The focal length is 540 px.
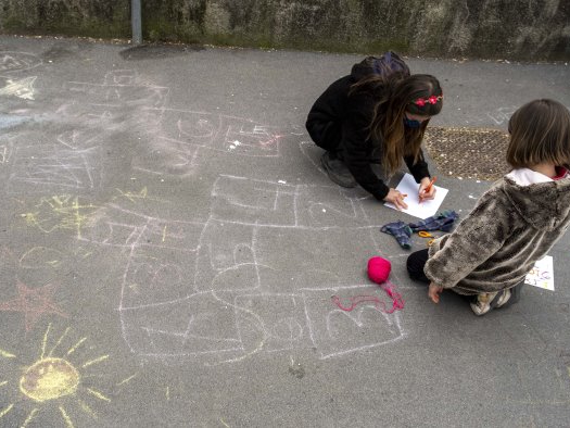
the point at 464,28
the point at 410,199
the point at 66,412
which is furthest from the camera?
the point at 464,28

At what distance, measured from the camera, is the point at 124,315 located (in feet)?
9.58

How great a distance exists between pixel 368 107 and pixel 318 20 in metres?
2.97

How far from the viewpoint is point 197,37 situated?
616cm

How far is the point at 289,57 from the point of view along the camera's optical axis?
244 inches

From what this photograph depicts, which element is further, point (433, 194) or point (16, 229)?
point (433, 194)

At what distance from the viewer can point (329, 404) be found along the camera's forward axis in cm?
265

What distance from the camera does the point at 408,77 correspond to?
134 inches

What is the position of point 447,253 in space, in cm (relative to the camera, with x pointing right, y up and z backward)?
(86, -21, -296)

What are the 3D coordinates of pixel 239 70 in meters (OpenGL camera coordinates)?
(-0.49, 1.53, -5.75)

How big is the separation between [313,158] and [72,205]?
1915 mm

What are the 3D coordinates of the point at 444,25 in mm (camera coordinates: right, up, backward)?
(1830, 2169, -6395)

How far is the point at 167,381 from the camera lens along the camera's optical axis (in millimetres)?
2628

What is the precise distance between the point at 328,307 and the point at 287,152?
1722 millimetres

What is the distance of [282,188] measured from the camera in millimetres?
4070

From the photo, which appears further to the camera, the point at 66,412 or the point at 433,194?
the point at 433,194

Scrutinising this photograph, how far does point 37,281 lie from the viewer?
304 cm

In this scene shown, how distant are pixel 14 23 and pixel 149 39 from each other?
4.85ft

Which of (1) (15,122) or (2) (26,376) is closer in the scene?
(2) (26,376)

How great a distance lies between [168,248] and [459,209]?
216 cm

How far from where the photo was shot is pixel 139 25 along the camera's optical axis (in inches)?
233

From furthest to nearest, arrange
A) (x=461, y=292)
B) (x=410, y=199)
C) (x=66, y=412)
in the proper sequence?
(x=410, y=199) → (x=461, y=292) → (x=66, y=412)

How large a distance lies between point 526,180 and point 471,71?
4.10 metres
